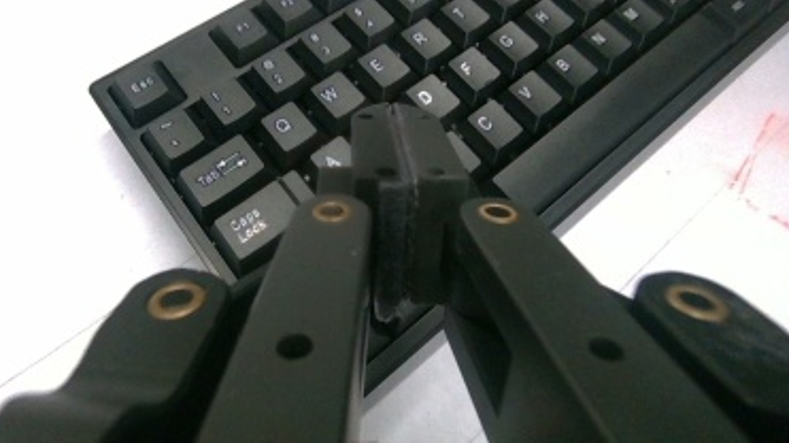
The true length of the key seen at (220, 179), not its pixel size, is 24 millimetres.
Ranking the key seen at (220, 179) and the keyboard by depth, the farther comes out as the keyboard.
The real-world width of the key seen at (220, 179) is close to 17 millimetres.
